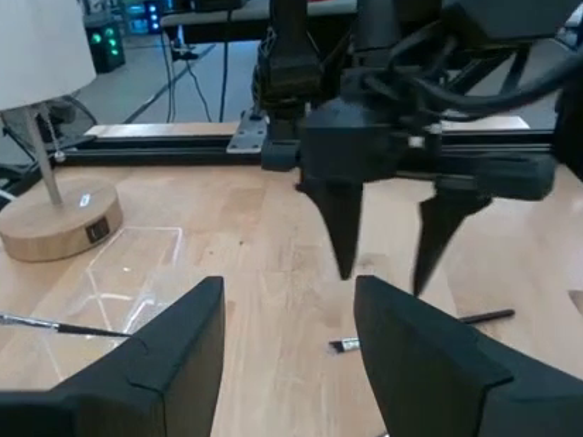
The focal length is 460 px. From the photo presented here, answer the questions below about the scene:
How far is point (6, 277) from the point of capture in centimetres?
45.0

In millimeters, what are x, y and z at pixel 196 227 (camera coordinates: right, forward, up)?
(-110, 519, -11)

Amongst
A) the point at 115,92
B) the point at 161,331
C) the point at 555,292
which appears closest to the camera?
the point at 161,331

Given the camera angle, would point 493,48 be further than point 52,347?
No

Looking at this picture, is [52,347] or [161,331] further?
[52,347]

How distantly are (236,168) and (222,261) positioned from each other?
0.220m

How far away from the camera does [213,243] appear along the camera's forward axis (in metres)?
0.490

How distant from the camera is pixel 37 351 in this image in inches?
14.27

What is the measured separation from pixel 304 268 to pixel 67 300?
230 mm

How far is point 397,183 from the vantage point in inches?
23.32

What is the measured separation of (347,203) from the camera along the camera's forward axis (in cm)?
31.4

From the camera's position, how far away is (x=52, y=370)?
0.345m

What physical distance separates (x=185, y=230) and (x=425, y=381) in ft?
1.515

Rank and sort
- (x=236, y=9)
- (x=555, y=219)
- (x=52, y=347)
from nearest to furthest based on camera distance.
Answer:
(x=52, y=347) → (x=555, y=219) → (x=236, y=9)

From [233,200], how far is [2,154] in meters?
3.092

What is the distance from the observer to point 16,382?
1.098ft

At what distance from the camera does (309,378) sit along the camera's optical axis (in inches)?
13.36

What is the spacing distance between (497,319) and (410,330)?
34.4 centimetres

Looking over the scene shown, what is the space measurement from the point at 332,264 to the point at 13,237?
337 mm

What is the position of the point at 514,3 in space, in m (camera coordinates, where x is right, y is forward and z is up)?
(0.093, 0.201, 0.091)

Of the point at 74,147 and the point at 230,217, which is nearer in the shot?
the point at 230,217

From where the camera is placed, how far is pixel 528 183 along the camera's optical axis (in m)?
0.240

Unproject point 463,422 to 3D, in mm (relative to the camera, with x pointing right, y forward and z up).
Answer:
(23, 65, -28)
